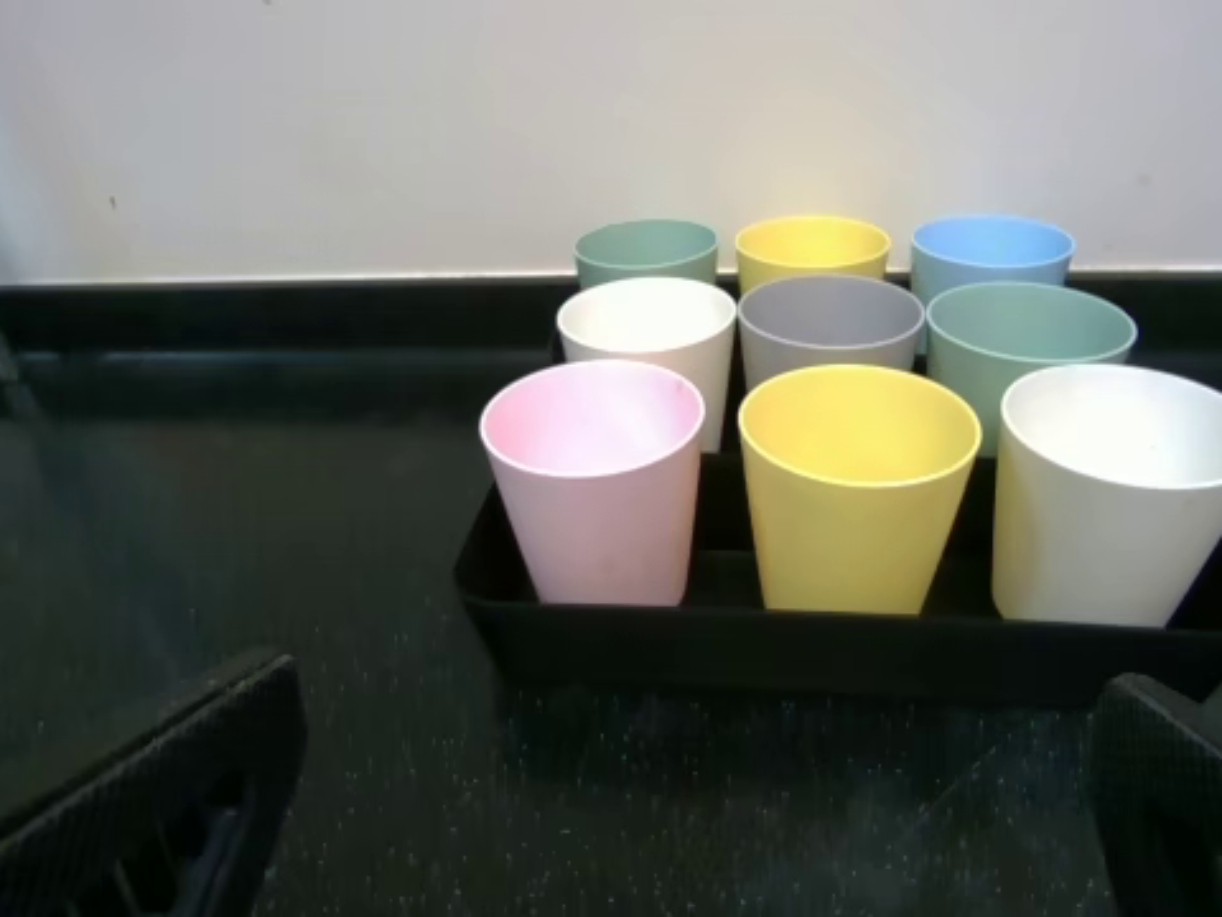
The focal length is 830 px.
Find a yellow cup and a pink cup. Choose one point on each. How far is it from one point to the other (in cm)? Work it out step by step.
Yellow cup: pixel (859, 431), depth ≈ 29.3 cm
Pink cup: pixel (586, 429), depth ≈ 30.1 cm
Offset across the image ≈ 9.7 cm
Depth offset = 30.1 - 29.3 = 0.8 cm
Distance = √(offset across the image² + depth offset²) = √(9.7² + 0.8²) = 9.7 cm
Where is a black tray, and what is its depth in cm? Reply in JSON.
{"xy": [955, 653], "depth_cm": 25.5}
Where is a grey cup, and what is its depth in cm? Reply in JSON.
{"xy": [818, 319], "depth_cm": 36.2}
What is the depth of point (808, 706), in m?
0.278
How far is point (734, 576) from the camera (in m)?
0.334
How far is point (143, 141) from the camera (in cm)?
49.2
